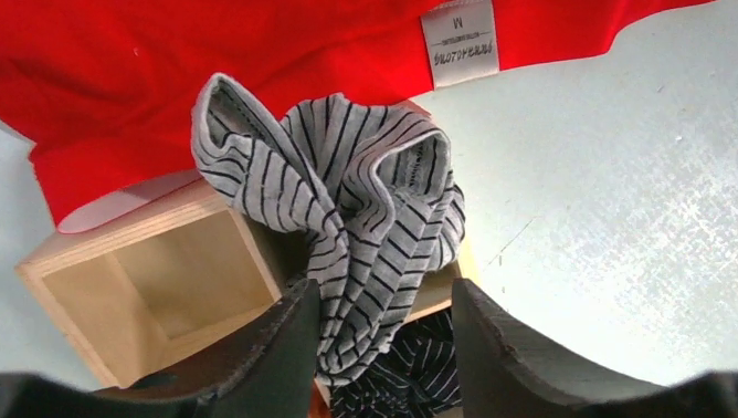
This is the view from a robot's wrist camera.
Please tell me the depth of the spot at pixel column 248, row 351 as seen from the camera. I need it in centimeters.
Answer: 8.7 centimeters
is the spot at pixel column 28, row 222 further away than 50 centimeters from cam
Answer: no
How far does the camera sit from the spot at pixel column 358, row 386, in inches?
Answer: 7.9 inches
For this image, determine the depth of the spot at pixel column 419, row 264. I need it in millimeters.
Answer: 153 millimeters
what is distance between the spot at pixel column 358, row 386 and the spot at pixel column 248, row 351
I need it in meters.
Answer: 0.125 meters
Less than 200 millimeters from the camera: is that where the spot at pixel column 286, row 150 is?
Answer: yes
